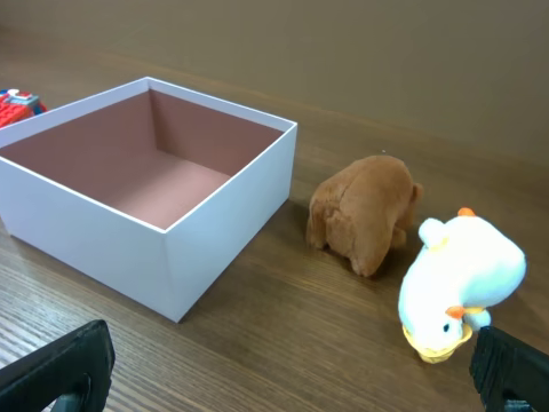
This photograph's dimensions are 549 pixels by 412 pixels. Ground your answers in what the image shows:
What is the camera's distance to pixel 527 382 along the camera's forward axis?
72mm

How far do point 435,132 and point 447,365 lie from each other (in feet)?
1.367

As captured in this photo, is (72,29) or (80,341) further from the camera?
(72,29)

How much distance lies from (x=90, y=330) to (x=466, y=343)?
0.289 m

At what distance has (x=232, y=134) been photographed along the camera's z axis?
15.97 inches

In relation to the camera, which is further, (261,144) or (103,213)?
(261,144)

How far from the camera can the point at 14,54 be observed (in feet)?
2.346

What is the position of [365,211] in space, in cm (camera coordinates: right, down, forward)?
(7.6, 0.4, 30.4)

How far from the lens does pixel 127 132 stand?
41.6cm

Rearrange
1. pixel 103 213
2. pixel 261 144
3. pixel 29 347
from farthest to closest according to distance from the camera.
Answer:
pixel 261 144 > pixel 29 347 > pixel 103 213

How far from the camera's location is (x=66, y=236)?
0.285 m

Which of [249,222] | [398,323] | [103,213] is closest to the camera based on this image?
[103,213]

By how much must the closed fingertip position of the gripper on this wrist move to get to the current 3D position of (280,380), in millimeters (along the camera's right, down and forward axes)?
(-2, 85, 160)

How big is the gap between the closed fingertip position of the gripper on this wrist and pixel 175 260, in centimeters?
17.2

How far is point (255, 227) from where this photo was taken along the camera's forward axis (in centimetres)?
35.8

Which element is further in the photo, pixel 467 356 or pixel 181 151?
pixel 181 151

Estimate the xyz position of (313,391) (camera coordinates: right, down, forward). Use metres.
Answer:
(0.027, 0.126, 0.249)

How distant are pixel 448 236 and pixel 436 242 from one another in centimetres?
1.2

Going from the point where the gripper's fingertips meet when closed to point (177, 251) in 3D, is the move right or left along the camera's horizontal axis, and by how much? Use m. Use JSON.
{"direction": "left", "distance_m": 0.070}

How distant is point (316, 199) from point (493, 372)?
0.251 meters

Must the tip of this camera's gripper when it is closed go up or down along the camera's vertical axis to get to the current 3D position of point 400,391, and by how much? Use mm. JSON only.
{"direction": "down", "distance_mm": 95}

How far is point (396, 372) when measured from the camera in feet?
0.863

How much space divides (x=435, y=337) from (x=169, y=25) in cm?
67.4

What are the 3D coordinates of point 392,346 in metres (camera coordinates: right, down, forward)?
(0.091, 0.108, 0.280)

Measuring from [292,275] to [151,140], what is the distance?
24.7 centimetres

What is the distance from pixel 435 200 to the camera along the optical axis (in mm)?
440

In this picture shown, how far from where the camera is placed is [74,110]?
359 millimetres
